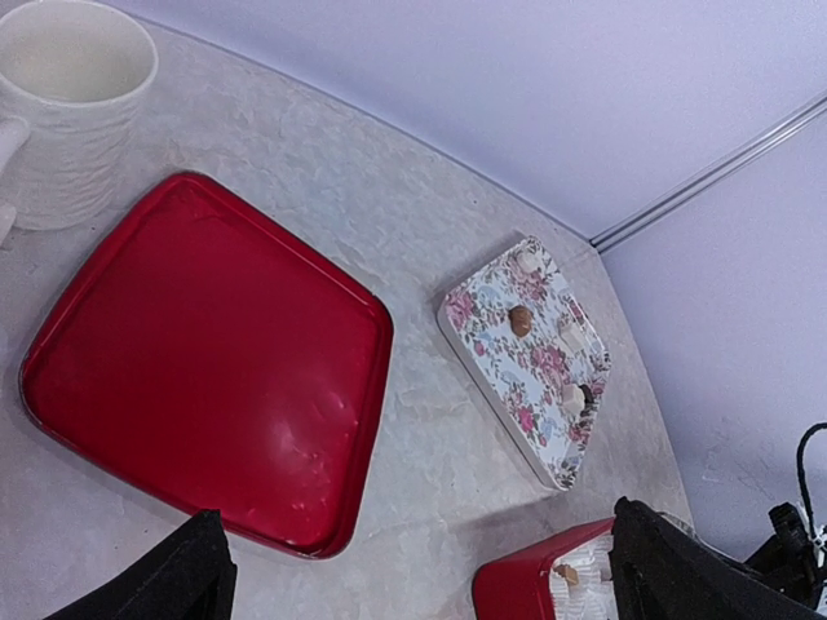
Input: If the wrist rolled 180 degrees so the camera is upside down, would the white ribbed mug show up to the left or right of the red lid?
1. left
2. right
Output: 2.
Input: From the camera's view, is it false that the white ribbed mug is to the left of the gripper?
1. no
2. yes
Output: 1.
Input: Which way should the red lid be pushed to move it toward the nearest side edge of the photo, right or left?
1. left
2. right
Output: 1.
